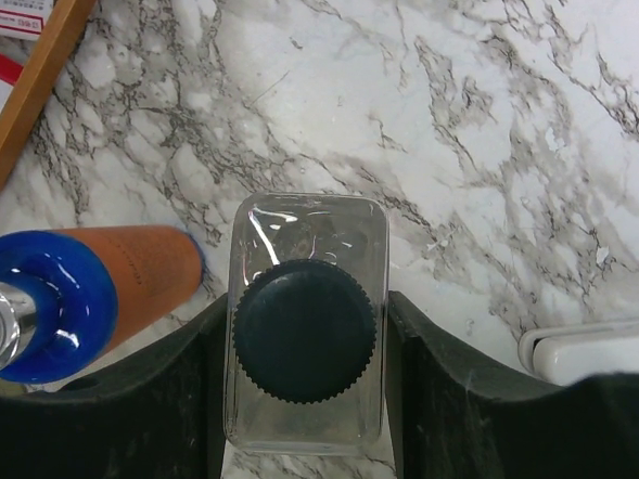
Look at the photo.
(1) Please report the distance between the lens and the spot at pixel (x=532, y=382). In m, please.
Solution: 0.071 metres
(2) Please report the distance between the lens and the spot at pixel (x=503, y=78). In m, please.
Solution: 0.280 metres
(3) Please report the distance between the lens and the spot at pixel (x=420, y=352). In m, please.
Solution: 0.095 metres
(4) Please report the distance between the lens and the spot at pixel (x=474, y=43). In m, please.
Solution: 0.278 metres
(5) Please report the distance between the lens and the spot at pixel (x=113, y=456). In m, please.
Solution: 0.062 metres
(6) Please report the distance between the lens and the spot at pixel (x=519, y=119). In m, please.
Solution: 0.281 metres
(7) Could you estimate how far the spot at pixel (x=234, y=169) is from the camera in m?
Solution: 0.282 metres
